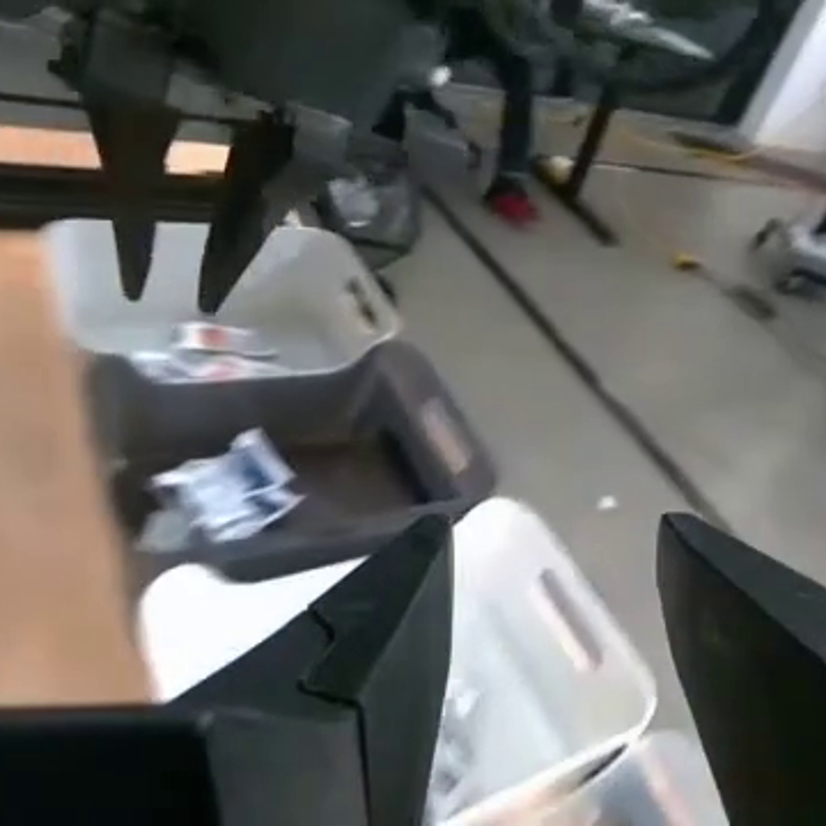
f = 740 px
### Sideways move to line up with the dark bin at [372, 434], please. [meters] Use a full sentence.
Lining my fingers up with the dark bin at [372, 434] takes a sideways move of 0.095 metres left.

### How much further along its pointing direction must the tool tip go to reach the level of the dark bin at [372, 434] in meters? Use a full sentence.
The forward distance from the fingertips along the gripper's pointing direction to the dark bin at [372, 434] is 0.378 metres.

